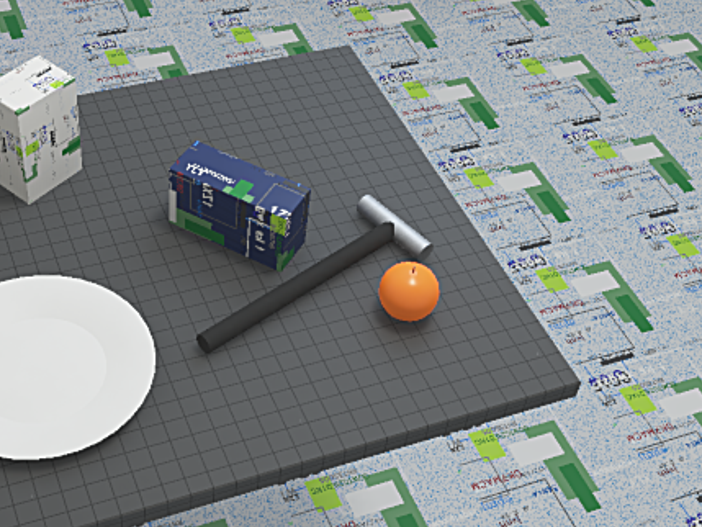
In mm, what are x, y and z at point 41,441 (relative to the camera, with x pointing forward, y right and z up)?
(1204, -323, -186)

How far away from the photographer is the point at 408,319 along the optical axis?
137.0 centimetres

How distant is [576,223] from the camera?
279.5 centimetres

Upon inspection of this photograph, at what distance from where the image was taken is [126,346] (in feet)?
4.279

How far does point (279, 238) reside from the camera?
1.384 m

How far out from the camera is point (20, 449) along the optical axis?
1.191 meters

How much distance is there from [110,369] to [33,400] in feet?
0.299

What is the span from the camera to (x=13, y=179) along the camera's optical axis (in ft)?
4.737

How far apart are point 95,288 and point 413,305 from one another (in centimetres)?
36.8

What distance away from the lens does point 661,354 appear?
8.341ft

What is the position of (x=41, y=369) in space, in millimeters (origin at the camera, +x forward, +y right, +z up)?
(1278, -342, -117)

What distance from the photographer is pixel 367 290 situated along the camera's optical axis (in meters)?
1.419

